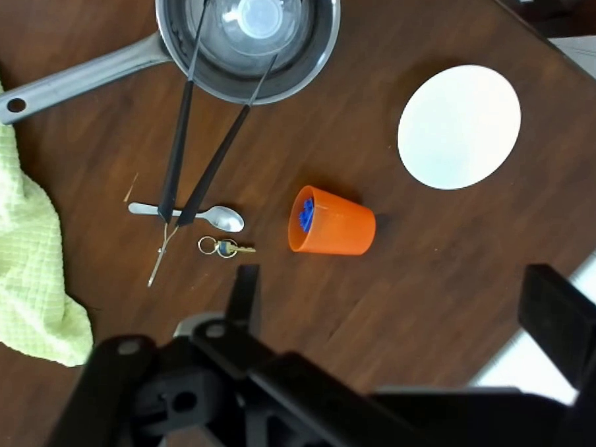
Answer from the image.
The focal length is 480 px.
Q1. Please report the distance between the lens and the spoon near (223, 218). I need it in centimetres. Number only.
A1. 56.9

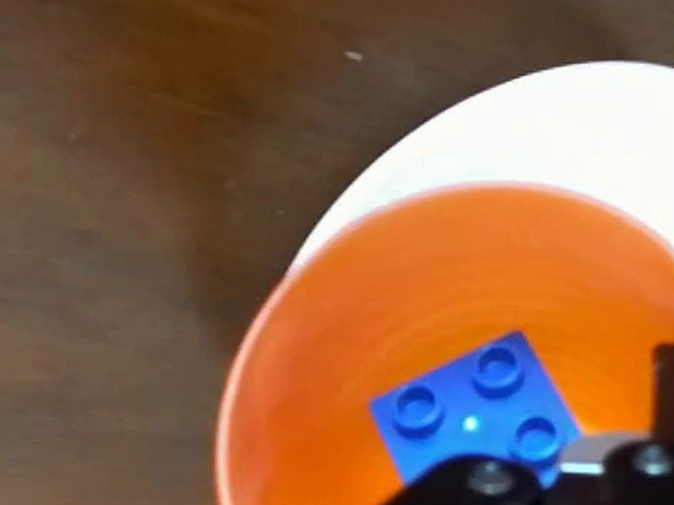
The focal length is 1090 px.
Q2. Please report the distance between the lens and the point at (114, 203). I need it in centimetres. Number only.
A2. 22.8

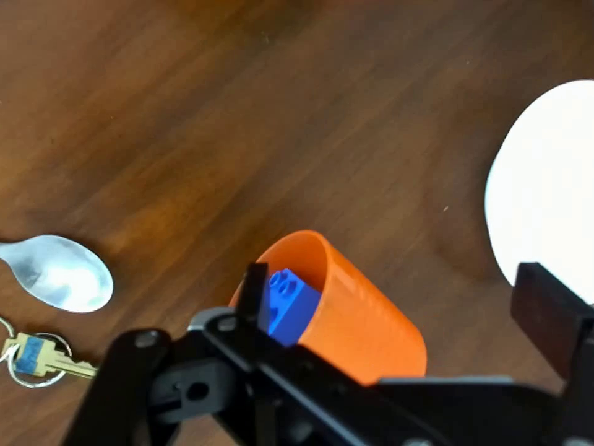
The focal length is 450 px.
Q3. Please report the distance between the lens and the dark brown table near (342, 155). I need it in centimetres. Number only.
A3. 25.2

